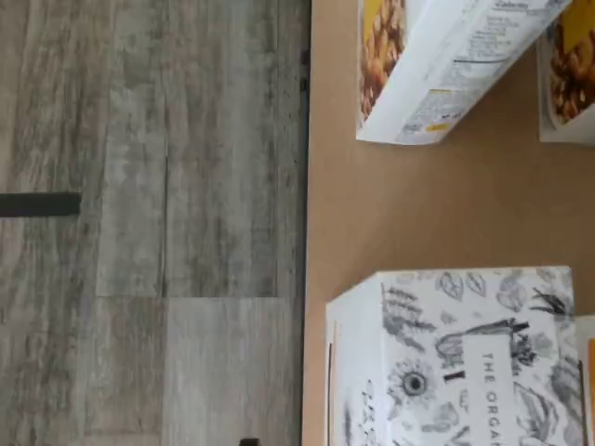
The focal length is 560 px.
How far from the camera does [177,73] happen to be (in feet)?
1.503

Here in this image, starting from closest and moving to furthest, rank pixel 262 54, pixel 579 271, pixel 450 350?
pixel 450 350, pixel 579 271, pixel 262 54

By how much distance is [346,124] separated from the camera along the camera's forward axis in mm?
383

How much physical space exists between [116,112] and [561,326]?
37.6 cm

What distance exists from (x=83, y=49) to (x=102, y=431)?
29.7 cm

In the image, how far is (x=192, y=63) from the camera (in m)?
0.461

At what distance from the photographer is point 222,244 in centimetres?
43.5

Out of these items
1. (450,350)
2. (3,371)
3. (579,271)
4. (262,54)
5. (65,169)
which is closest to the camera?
(450,350)

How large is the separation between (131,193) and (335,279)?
181mm

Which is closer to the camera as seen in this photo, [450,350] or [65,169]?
[450,350]

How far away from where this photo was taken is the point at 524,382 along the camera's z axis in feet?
0.565

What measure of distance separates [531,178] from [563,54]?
3.20 inches

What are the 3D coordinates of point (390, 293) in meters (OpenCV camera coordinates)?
(0.027, 0.019, 0.179)

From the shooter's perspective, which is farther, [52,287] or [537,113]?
[52,287]

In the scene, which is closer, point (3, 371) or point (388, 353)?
point (388, 353)

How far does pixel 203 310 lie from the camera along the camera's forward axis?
1.390ft

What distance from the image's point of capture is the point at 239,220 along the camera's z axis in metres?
0.439

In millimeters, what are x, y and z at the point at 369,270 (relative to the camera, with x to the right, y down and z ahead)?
(42, 25, 365)

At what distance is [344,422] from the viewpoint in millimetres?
244

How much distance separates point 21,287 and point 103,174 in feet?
0.338

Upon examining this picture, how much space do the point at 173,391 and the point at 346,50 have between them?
27.4cm

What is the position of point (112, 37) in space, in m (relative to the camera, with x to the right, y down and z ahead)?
(-0.158, -0.159, 0.460)

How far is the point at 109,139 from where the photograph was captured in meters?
0.443
